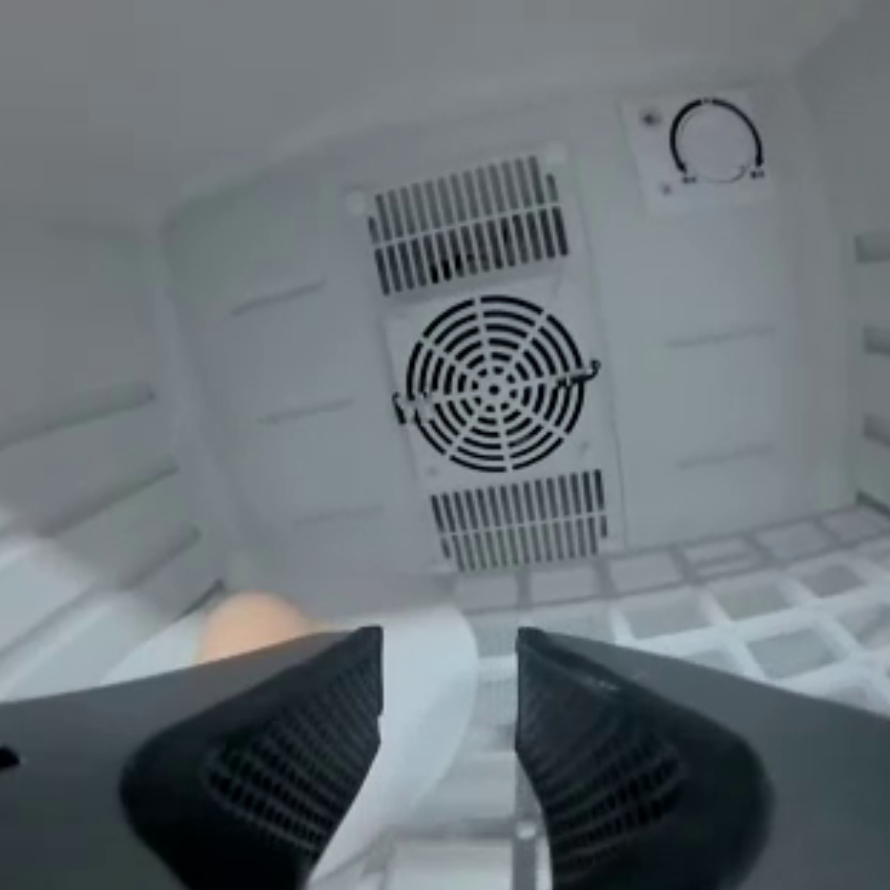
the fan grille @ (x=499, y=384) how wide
8.4 cm

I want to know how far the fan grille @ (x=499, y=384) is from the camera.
19.1 cm

